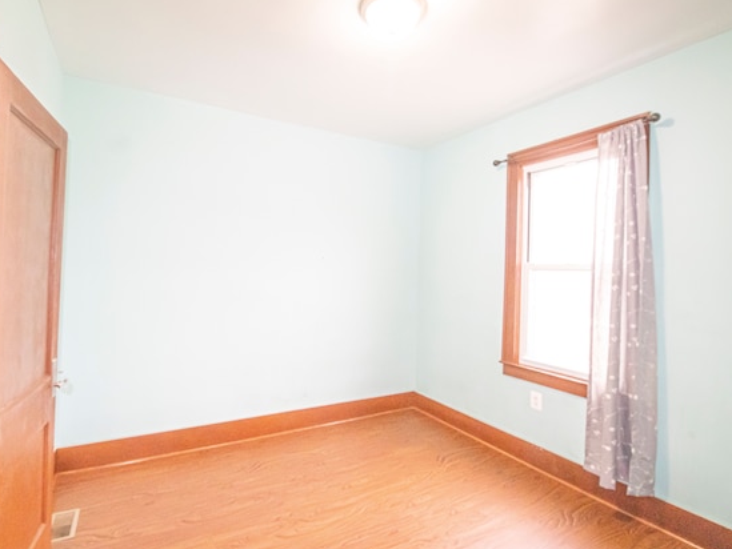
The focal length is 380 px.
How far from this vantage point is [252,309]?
3.06m

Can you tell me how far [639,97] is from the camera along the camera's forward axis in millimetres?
2181

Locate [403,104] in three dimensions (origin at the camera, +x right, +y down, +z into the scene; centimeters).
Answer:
(27, -122, 278)

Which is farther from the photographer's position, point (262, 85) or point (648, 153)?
point (262, 85)

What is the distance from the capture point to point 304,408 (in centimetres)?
327

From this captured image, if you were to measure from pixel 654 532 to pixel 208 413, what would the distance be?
2.86m

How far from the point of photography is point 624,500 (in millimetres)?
2170

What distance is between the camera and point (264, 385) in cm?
311

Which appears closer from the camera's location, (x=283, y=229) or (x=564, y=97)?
(x=564, y=97)

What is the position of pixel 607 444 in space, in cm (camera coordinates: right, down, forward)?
(133, 94, 211)

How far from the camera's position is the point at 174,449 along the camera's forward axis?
2757 mm

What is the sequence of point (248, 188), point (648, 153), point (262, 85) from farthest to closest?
point (248, 188)
point (262, 85)
point (648, 153)

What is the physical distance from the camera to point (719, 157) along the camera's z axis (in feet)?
6.20

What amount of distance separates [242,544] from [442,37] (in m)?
2.70

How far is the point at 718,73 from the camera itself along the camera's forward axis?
190 centimetres

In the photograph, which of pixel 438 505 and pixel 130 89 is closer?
pixel 438 505

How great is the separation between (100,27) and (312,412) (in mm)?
2917

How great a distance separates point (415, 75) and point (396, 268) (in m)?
1.83

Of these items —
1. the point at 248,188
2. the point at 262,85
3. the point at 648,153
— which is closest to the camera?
the point at 648,153

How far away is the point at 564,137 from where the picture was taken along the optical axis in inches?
100

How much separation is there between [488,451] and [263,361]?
1884 mm

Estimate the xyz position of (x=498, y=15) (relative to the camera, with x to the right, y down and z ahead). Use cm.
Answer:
(61, -119, 177)

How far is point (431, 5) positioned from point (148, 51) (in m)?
1.58
